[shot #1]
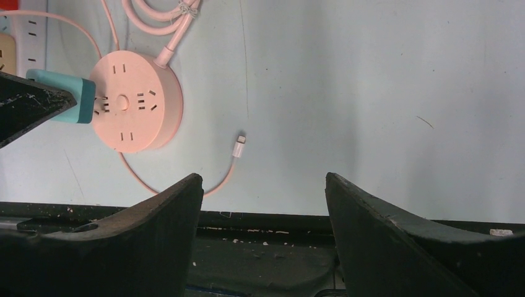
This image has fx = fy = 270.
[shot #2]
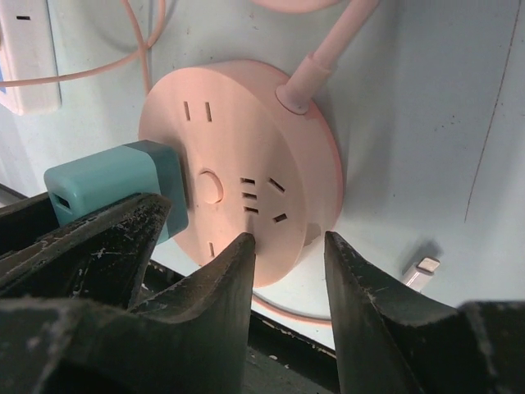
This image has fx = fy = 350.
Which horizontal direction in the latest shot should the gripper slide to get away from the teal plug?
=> right
